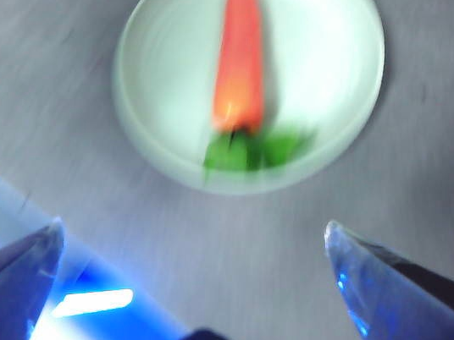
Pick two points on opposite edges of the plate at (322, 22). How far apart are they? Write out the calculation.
Real size ≈ 21.1 cm
Edges: (113, 75), (381, 75)
Size in the image = 381 - 113 = 268 px
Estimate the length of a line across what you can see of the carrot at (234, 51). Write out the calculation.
Real size ≈ 3.1 cm
Edges: (220, 51), (261, 51)
Size in the image = 261 - 220 = 41 px
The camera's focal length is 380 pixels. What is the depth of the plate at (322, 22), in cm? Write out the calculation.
Depth = focal length × real size / size in the image = 380 × 21.1 / 268 = 29.9 cm
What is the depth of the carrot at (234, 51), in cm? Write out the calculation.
Depth = focal length × real size / size in the image = 380 × 3.1 / 41 = 28.7 cm
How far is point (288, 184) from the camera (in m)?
0.286
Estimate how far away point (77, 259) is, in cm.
31.2
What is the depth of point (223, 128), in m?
0.274
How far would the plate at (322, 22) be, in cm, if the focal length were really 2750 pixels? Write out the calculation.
Depth = focal length × real size / size in the image = 2750 × 21.1 / 268 = 216.5 cm
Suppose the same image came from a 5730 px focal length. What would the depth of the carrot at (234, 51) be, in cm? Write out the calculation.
Depth = focal length × real size / size in the image = 5730 × 3.1 / 41 = 433.2 cm
